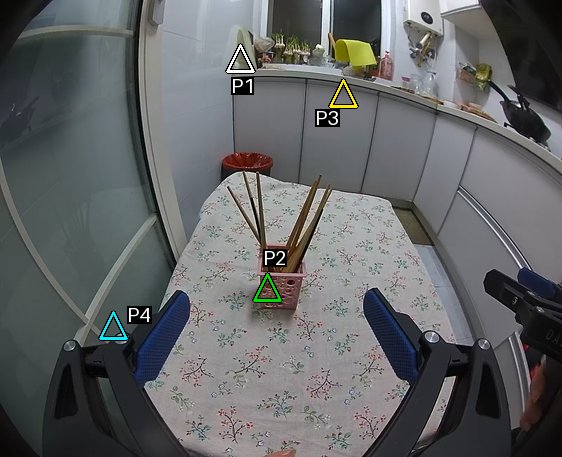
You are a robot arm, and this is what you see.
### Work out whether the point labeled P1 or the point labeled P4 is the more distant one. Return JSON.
{"result": "point labeled P1"}

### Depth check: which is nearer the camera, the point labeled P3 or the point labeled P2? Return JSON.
{"result": "point labeled P2"}

